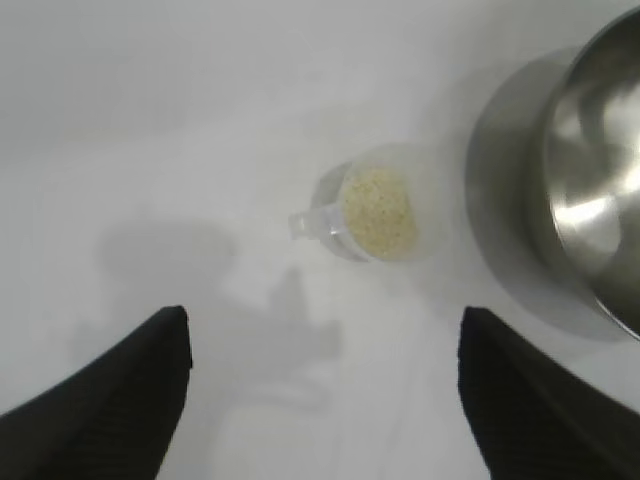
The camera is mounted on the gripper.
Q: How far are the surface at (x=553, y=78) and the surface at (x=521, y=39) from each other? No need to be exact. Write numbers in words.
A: four centimetres
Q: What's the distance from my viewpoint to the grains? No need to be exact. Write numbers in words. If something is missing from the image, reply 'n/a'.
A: thirty-five centimetres
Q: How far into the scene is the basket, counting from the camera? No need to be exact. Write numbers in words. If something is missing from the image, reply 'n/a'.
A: n/a
